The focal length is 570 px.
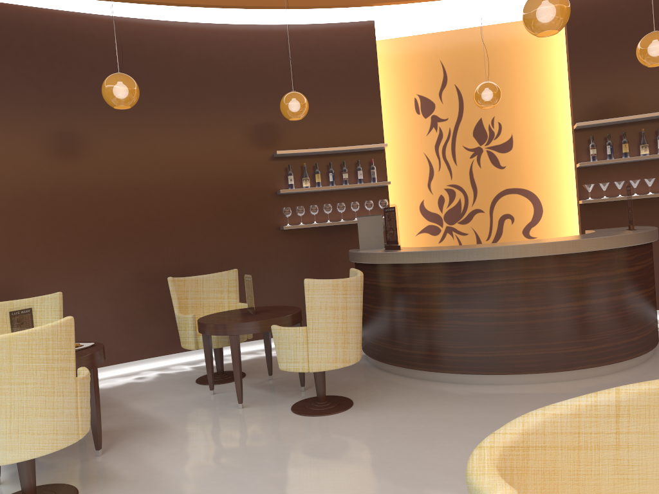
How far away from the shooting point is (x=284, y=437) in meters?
3.77

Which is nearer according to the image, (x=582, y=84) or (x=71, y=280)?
(x=71, y=280)

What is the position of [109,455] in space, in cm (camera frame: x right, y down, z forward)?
(-144, 136, 373)

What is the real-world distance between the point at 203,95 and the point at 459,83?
334 cm

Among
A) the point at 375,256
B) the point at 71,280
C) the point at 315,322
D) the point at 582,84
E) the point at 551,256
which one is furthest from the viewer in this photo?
the point at 582,84

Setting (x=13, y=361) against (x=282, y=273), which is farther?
(x=282, y=273)

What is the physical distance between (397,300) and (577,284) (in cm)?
144

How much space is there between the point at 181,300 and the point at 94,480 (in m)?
2.34

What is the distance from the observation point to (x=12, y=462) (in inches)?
109

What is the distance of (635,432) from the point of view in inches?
43.3

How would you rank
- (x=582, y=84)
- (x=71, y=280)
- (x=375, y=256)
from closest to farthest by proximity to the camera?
(x=375, y=256) → (x=71, y=280) → (x=582, y=84)

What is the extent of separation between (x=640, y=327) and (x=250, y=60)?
491 cm

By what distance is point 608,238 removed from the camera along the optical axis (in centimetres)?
441

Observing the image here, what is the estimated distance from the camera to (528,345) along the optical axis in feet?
14.5

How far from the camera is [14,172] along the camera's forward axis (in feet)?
18.2

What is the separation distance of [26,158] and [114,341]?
205cm

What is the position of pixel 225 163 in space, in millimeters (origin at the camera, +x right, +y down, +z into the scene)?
(-1201, -963, 6596)

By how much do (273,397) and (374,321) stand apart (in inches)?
46.5

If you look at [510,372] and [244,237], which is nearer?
[510,372]

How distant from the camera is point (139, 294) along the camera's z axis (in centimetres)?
618

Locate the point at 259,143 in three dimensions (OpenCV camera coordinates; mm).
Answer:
(-830, -1216, 6720)

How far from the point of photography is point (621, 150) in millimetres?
6483

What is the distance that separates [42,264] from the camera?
224 inches
